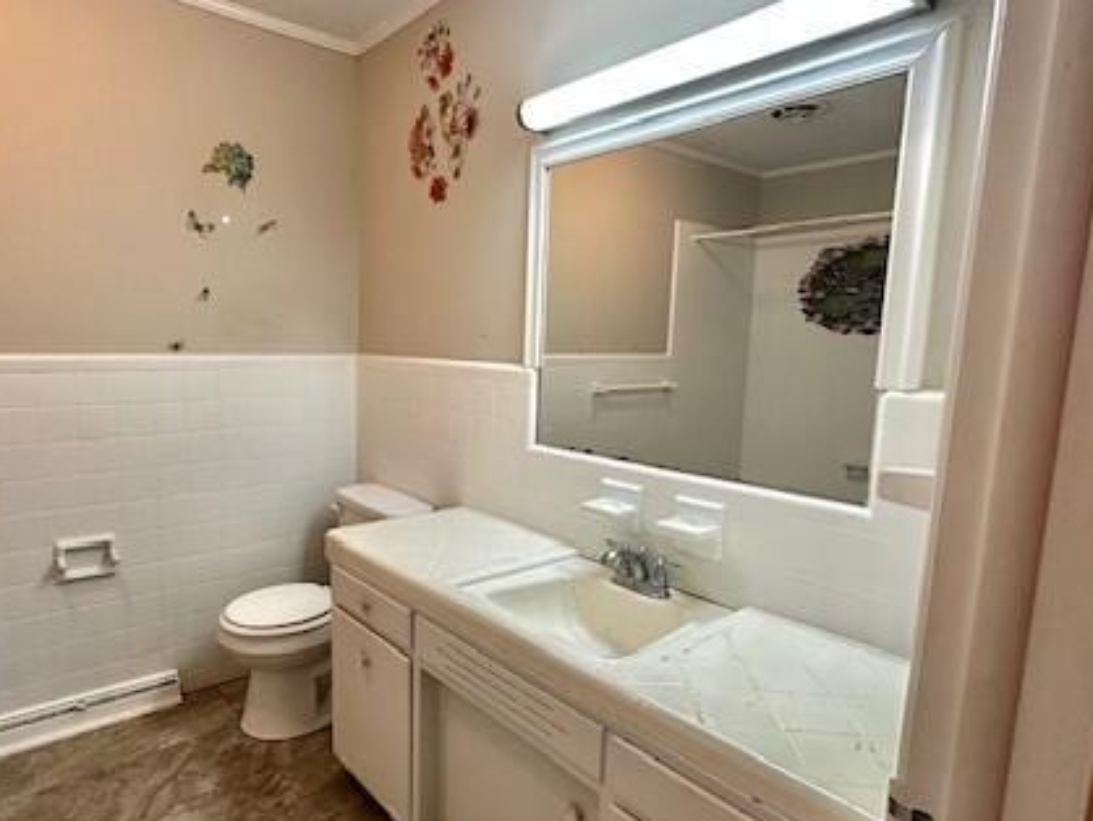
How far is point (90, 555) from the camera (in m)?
2.146
